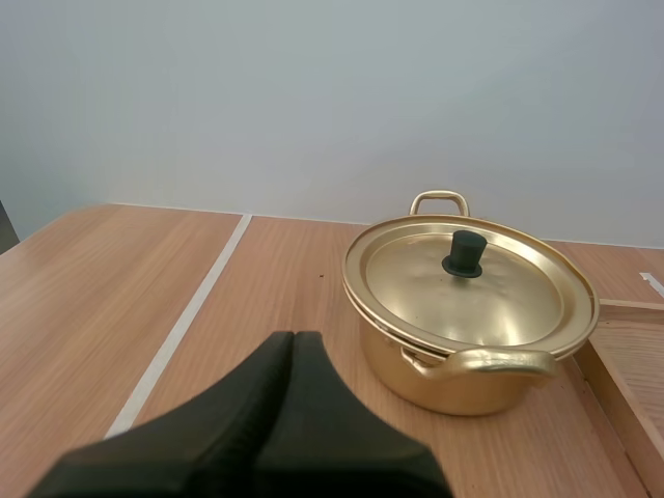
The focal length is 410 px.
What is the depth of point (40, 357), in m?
0.288
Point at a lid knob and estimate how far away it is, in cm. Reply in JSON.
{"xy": [462, 264], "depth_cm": 26.8}
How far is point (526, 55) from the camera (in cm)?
38.5
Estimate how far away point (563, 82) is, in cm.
39.4
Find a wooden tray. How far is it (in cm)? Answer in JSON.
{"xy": [620, 360], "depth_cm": 30.3}
